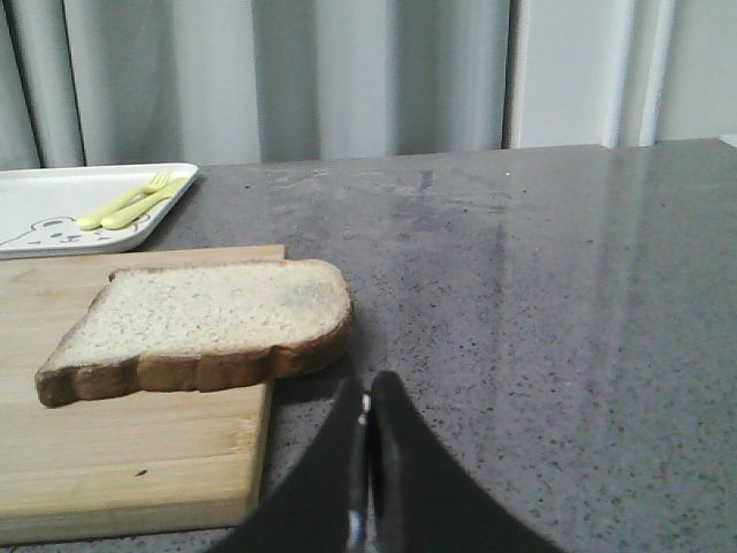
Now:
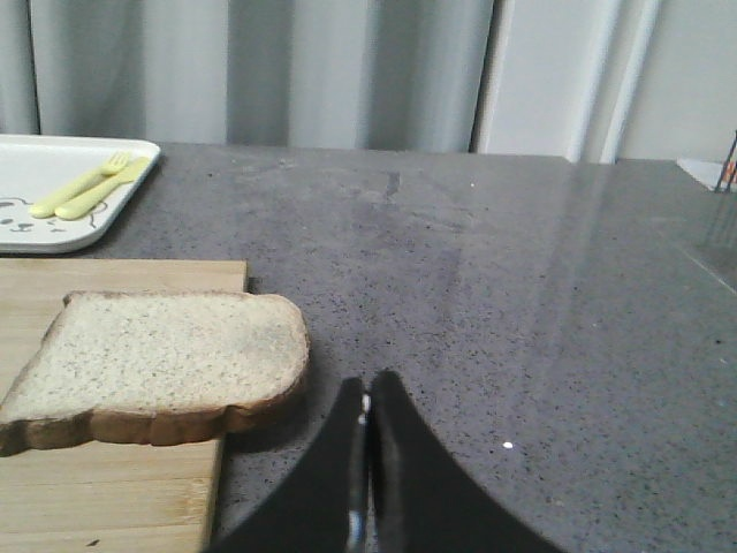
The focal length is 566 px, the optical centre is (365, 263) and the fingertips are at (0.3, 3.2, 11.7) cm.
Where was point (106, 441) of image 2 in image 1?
[153, 390]
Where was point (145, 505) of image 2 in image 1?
[194, 439]
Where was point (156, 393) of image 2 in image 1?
[200, 340]
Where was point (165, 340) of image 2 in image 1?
[208, 300]
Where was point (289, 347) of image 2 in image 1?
[331, 299]
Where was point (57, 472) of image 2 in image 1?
[105, 418]
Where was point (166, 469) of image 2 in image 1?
[213, 410]
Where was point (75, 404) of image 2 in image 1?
[121, 353]
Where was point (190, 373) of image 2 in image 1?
[234, 324]
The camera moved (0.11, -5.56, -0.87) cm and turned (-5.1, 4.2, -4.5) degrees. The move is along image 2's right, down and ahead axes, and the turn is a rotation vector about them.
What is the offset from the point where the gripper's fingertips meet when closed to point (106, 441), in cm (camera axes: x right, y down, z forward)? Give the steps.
Same point in image 1: (153, 390)
Lens distortion: small
Without the rotation = (153, 390) rotated by (5.1, -4.2, 4.5) degrees = (100, 322)
Disparity in y = 322 - 441 = -119 px
Pixels from centre = 322 - 263 = 59 px
Depth = (focal length × move down - pixels from centre × move ahead) / disparity = (566 × (-5.56) - 59 × (-0.87)) / (-119) = (-3146.96 - (-51.33)) / (-119) = -3095.63 / (-119) = 26.0 cm
Right of the camera ≈ -11.8 cm
Down from the camera ≈ 8.1 cm
From the fingertips = (right, down, depth) - fingertips = (-11.8, 8.1, 26.0) - (0.3, 3.2, 11.7) = (-12.1, 4.9, 14.3) cm
Between the fingers? no
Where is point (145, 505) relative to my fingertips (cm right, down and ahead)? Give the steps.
Same point in image 1: (194, 439)
Lens distortion: small
Without the rotation = (194, 439) rotated by (5.1, -4.2, 4.5) degrees = (141, 373)
Disparity in y = 373 - 505 = -132 px
Pixels from centre = 373 - 263 = 110 px
Depth = (focal length × move down - pixels from centre × move ahead) / disparity = (566 × (-5.56) - 110 × (-0.87)) / (-132) = (-3146.96 - (-95.7)) / (-132) = -3051.26 / (-132) = 23.1 cm
Right of the camera = (x - centre x) × depth / focal length = (145 - 365) × 23.1 / 566 = -9.0 cm
Down from the camera = (y - centre y) × depth / focal length = (505 - 263) × 23.1 / 566 = 9.9 cm
From the fingertips = (right, down, depth) - fingertips = (-9.0, 9.9, 23.1) - (0.3, 3.2, 11.7) = (-9.3, 6.7, 11.4) cm
Between the fingers? no
